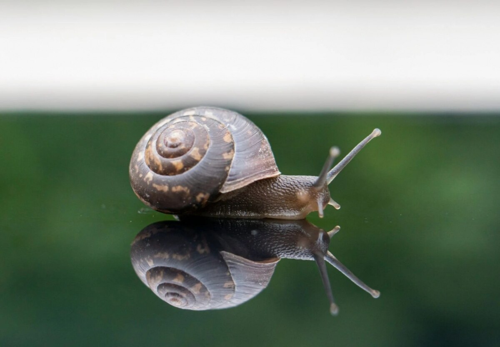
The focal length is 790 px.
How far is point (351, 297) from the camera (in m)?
0.084
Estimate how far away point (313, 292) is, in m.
0.086
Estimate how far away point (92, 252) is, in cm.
9.8
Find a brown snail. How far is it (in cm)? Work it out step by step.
Position in the image: (223, 169)
Opposite edges: (133, 155), (327, 185)
Size in pixels = sqrt((327 - 133)**2 + (185 - 155)**2) = 196 px
Real size ~ 2.8 cm
Distance from the camera = focal length * real size / size in pixels = 790 * 2.8 / 196 = 11.3 cm
